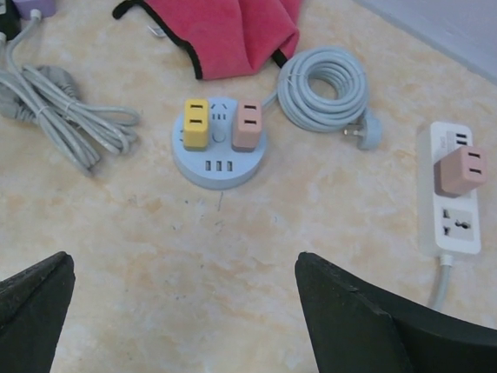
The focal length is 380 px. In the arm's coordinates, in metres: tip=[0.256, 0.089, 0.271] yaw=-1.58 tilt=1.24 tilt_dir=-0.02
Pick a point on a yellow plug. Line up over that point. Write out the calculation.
Yellow plug: pixel (197, 105)
Spot straight below the gripper: (183, 319)
Offset right in the picture ≈ 0.011 m
Offset up in the picture ≈ 0.207 m
Picture right, in the arm's axes = (cos(yaw), sin(yaw)) = (cos(-1.58), sin(-1.58)) = (-0.009, -1.000)
Picture up, in the arm's axes = (-sin(yaw), cos(yaw)) = (1.000, -0.009)
Move = offset right * picture right + offset up * picture up = 0.011 * (-0.009, -1.000) + 0.207 * (1.000, -0.009) = (0.207, -0.013) m
New position = tip + move = (0.256, 0.089) + (0.207, -0.013) = (0.463, 0.076) m
Length of the move = sqrt(0.207^2 + (-0.013)^2) = 0.207 m
Lined up before the move (within 0.02 m)? 0.207 >= 0.02, so no
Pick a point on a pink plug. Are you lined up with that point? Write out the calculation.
Pink plug: pixel (460, 174)
Spot straight below the gripper: (183, 319)
Offset right in the picture ≈ 0.277 m
Offset up in the picture ≈ 0.134 m
Picture right, in the arm's axes = (cos(yaw), sin(yaw)) = (cos(-1.58), sin(-1.58)) = (-0.009, -1.000)
Picture up, in the arm's axes = (-sin(yaw), cos(yaw)) = (1.000, -0.009)
Move = offset right * picture right + offset up * picture up = 0.277 * (-0.009, -1.000) + 0.134 * (1.000, -0.009) = (0.132, -0.278) m
New position = tip + move = (0.256, 0.089) + (0.132, -0.278) = (0.388, -0.189) m
Length of the move = sqrt(0.132^2 + (-0.278)^2) = 0.308 m
Lined up (within 0.02 m)? 0.308 >= 0.02, so no
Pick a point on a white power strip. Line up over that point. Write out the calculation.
White power strip: pixel (448, 214)
Spot straight below the gripper: (183, 319)
Offset right in the picture ≈ 0.287 m
Offset up in the picture ≈ 0.107 m
Picture right, in the arm's axes = (cos(yaw), sin(yaw)) = (cos(-1.58), sin(-1.58)) = (-0.009, -1.000)
Picture up, in the arm's axes = (-sin(yaw), cos(yaw)) = (1.000, -0.009)
Move = offset right * picture right + offset up * picture up = 0.287 * (-0.009, -1.000) + 0.107 * (1.000, -0.009) = (0.104, -0.288) m
New position = tip + move = (0.256, 0.089) + (0.104, -0.288) = (0.360, -0.199) m
Length of the move = sqrt(0.104^2 + (-0.288)^2) = 0.306 m
Lined up before the move (within 0.02 m)? 0.306 >= 0.02, so no
